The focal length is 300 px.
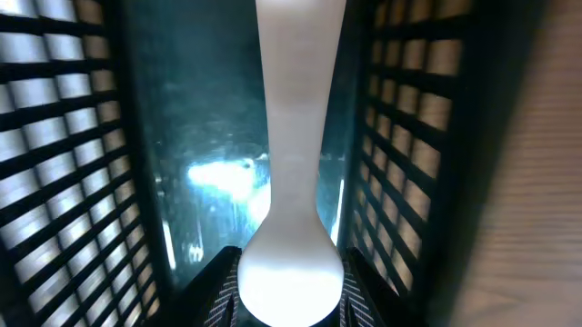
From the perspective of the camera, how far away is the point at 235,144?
146 mm

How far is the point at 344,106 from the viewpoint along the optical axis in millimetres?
139

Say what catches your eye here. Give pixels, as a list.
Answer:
- white plastic utensil (289,136)

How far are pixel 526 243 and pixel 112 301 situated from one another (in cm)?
22.1

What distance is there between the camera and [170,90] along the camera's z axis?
0.136 metres

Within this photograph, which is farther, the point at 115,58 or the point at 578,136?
the point at 578,136

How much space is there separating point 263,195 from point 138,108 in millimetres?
73

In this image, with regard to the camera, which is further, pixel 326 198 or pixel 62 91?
pixel 326 198

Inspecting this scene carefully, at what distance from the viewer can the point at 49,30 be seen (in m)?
0.093

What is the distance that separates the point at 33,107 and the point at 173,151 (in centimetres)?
6.3

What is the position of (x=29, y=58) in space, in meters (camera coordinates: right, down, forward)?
(-0.077, -0.031, 0.087)

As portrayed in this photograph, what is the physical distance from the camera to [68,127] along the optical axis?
10.1 cm

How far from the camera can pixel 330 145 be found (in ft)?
0.479

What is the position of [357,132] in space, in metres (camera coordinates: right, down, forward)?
(0.033, -0.014, 0.140)

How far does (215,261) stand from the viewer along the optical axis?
8.8 cm

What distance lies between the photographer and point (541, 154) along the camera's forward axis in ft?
0.495

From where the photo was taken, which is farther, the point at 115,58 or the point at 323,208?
the point at 323,208

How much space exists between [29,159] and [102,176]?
0.107ft
